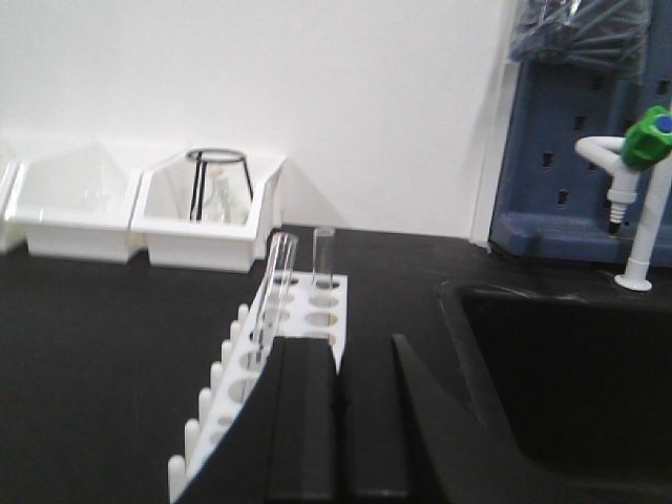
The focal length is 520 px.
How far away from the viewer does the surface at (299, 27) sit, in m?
0.764 m
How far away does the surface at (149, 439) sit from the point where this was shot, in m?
0.375 m
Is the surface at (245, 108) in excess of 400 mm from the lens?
Yes
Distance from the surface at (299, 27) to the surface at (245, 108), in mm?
145 mm
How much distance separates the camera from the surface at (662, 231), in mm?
764 mm
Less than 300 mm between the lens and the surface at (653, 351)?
No
